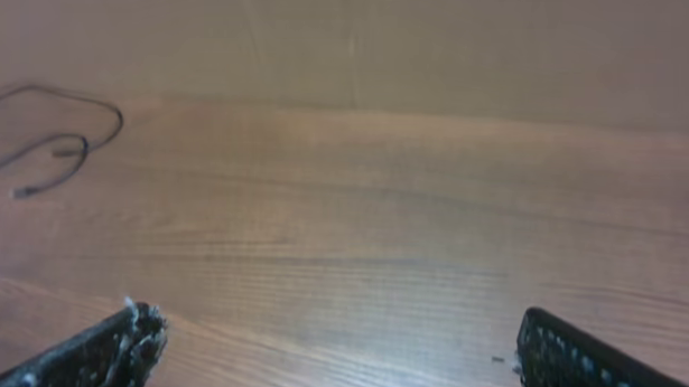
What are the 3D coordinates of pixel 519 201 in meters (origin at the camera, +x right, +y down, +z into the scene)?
(0.224, 0.011, 0.464)

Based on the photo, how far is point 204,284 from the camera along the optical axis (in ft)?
1.472

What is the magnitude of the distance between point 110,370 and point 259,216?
43.2 cm

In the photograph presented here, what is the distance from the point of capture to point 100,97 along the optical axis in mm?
713

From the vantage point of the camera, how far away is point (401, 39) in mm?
495

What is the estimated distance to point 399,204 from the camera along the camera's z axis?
0.484 meters

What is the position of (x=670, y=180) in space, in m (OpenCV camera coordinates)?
(0.412, -0.016, 0.455)

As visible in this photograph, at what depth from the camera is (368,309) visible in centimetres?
40.7

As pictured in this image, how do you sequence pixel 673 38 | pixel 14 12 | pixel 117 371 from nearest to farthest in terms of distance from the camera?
pixel 117 371 → pixel 673 38 → pixel 14 12

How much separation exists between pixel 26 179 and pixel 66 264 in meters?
0.222

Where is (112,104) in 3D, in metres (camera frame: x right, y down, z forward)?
(-0.447, -0.172, 0.693)

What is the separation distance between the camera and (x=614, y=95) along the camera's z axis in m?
0.487

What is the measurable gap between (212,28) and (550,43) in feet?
1.558

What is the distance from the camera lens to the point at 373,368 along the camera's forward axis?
37.1 cm

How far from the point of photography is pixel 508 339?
1.217ft

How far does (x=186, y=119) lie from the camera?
2.105ft

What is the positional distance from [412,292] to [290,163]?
0.262 metres

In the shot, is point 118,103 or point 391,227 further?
point 118,103

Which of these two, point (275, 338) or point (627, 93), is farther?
point (627, 93)

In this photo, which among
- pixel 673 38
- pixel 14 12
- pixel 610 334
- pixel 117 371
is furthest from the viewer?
pixel 14 12

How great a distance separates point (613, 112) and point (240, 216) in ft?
1.784

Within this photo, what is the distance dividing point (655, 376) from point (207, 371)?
415mm

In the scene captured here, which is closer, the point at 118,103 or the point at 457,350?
the point at 457,350
